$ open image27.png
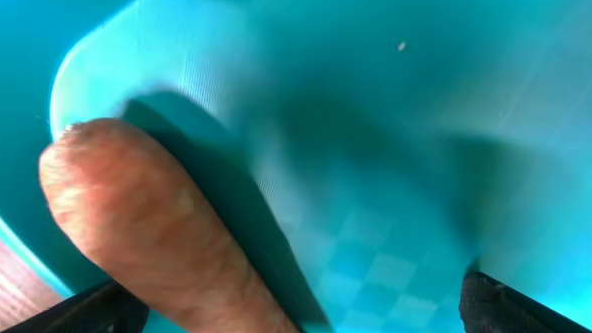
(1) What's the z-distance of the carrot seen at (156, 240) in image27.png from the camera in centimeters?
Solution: Roughly 7.5 cm
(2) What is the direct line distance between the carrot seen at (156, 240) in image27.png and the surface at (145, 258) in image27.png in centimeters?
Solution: Roughly 0.5 cm
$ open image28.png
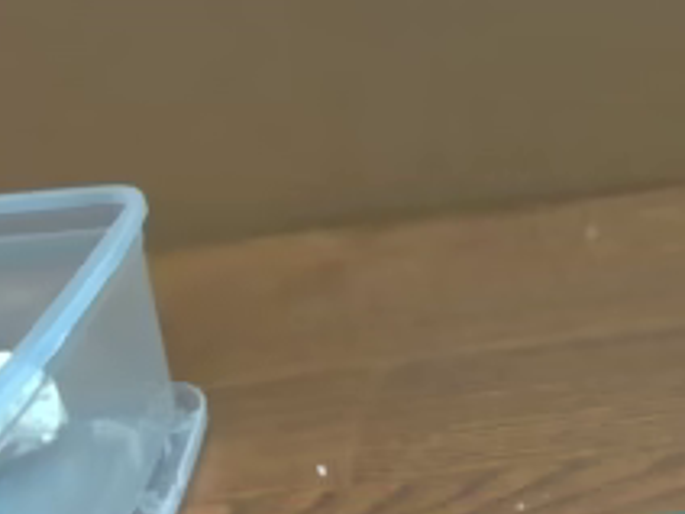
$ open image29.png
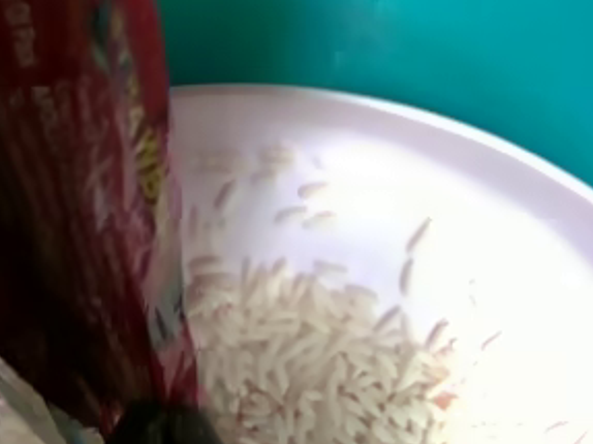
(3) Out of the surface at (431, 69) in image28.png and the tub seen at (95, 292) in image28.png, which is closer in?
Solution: The tub seen at (95, 292) in image28.png
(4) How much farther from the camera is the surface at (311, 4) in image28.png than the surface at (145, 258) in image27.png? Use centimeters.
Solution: 49.6 cm
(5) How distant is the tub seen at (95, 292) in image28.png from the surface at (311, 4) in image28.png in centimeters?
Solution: Roughly 27.6 cm
